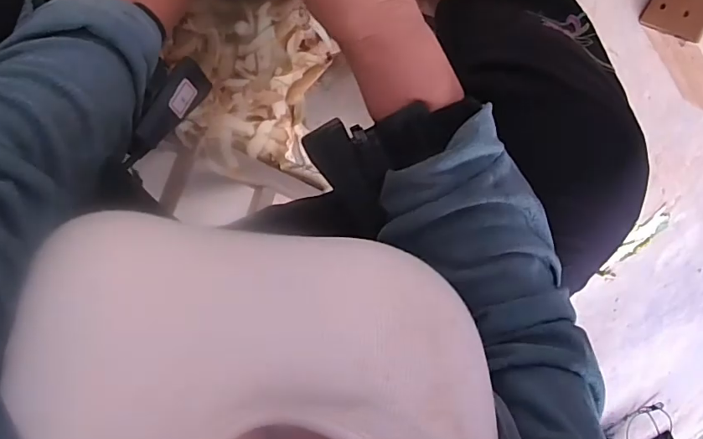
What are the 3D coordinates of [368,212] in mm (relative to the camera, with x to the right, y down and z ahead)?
(11, -4, 324)

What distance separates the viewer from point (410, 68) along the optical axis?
274mm

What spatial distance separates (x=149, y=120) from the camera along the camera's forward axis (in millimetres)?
288

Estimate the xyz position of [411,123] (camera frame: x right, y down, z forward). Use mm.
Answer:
(35, -53, 288)

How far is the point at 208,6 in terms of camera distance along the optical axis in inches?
21.41

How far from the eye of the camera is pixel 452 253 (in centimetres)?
29.3

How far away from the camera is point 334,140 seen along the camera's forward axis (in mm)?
319

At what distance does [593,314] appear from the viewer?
1256 mm

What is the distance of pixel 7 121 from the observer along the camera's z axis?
0.583 ft

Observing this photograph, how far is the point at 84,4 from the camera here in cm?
22.5

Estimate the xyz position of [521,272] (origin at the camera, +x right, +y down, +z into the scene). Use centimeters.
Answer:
(9.8, 3.2, 28.4)

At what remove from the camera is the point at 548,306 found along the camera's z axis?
28.5 centimetres
